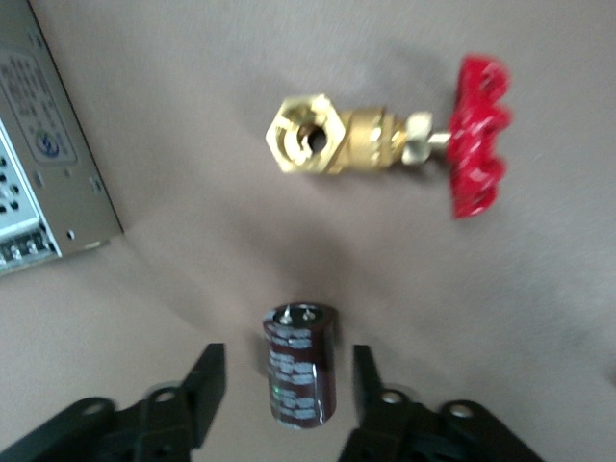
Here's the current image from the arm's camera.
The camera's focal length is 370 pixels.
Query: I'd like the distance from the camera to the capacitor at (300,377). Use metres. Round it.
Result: Approximately 0.15 m.
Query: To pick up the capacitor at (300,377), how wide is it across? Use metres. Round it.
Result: Approximately 0.03 m.
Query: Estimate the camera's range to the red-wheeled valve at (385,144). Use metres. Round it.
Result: Approximately 0.12 m.
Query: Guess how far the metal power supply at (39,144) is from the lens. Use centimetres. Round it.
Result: Approximately 15 cm.
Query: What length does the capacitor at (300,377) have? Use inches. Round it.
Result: Approximately 2 in.
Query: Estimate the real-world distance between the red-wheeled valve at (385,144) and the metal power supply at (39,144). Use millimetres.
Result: Approximately 134 mm.
